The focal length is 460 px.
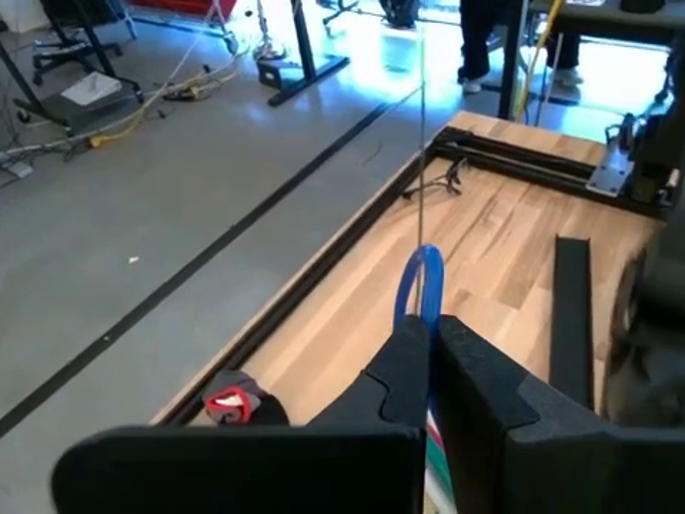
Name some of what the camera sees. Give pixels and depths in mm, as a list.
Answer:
- hair-thin dark ziptie (421, 159): 853 mm

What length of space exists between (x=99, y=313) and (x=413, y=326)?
193.3 centimetres

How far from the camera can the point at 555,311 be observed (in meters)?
0.60

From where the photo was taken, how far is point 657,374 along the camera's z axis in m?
0.26

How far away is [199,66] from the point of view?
3358mm

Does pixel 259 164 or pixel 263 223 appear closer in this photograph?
pixel 263 223

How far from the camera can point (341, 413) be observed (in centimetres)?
6.2

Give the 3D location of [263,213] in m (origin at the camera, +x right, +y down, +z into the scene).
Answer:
(-0.351, -0.194, 2.103)

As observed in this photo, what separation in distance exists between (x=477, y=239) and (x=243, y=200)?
1641mm

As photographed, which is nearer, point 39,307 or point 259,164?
point 39,307

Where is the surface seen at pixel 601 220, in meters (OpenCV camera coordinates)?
(0.412, -0.058, 0.704)

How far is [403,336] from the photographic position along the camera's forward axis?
3.64 inches

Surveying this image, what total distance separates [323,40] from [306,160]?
157.0cm

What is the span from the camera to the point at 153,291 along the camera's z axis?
1.83m

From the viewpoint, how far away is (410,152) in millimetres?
2314

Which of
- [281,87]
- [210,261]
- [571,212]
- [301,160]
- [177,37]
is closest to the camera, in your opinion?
[571,212]

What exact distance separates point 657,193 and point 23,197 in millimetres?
2701

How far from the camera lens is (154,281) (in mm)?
1869
